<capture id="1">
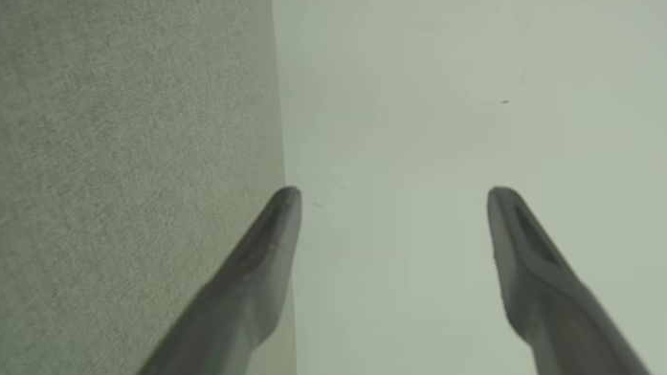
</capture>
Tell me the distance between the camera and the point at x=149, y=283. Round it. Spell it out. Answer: Twenty-one centimetres.
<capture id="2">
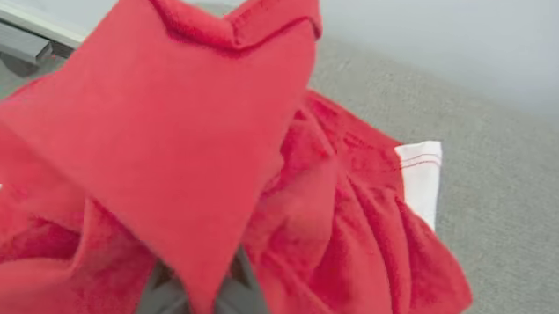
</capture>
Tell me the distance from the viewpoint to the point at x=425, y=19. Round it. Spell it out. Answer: Forty-five centimetres.
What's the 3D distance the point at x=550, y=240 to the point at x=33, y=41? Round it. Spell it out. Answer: Sixty-nine centimetres.
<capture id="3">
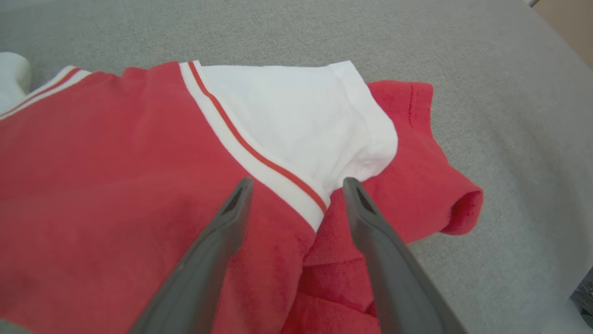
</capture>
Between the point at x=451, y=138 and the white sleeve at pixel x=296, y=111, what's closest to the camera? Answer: The white sleeve at pixel x=296, y=111.
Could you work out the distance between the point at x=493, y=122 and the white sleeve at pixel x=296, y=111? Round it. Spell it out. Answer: Twenty centimetres.
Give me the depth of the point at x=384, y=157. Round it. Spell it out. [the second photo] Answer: Twenty-six centimetres.
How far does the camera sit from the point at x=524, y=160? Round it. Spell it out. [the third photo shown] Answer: Twenty centimetres.
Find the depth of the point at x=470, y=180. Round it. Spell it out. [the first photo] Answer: Sixty-one centimetres.
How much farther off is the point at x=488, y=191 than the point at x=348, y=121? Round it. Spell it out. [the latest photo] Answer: Three centimetres.
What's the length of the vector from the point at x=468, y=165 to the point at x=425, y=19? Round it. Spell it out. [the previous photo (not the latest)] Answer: Twenty-two centimetres.
